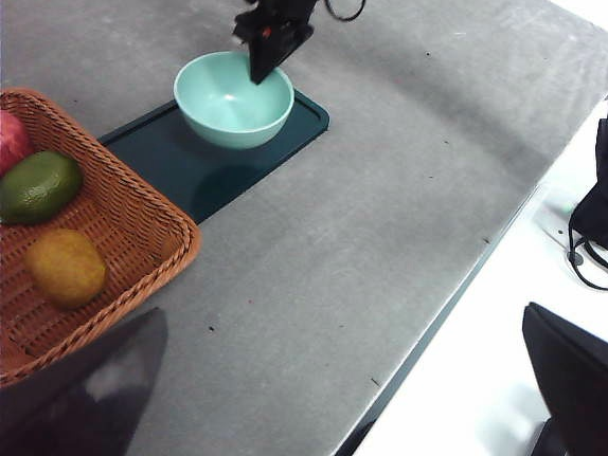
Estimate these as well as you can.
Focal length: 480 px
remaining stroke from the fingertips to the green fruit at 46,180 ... 32 cm.
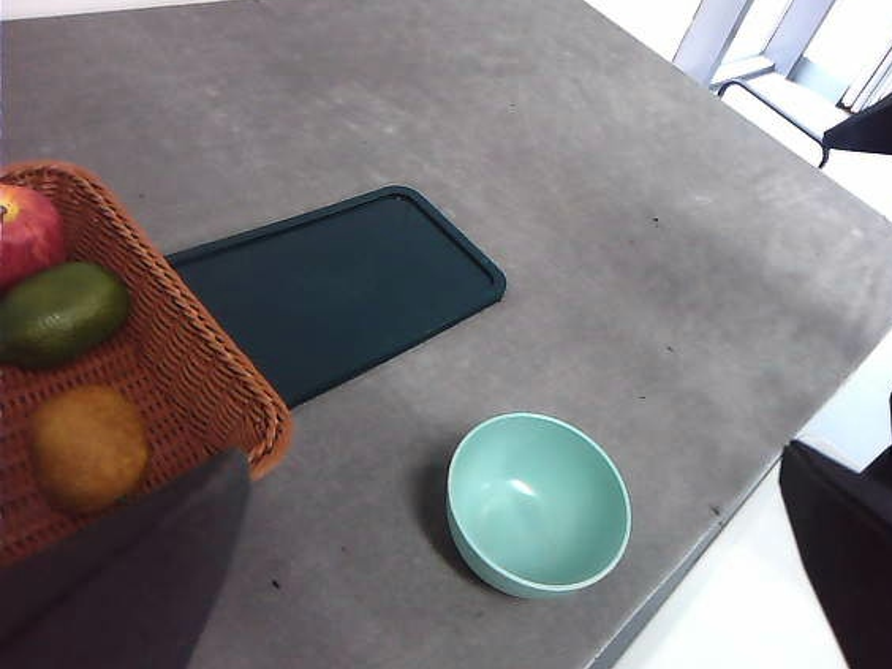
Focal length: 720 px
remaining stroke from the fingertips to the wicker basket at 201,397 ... 29 cm.
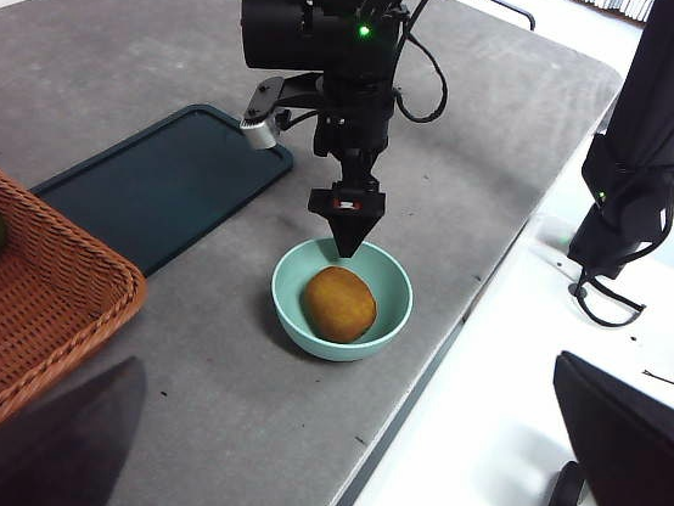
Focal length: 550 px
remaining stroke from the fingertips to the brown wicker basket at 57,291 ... 32 cm.
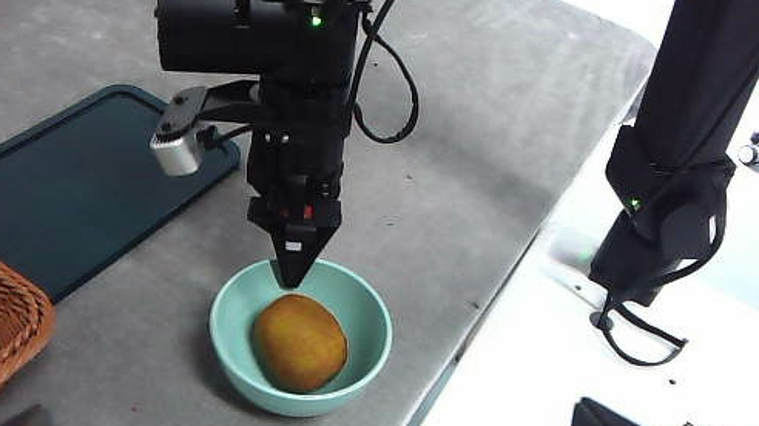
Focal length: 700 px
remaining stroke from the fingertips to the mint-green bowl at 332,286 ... 36 cm.
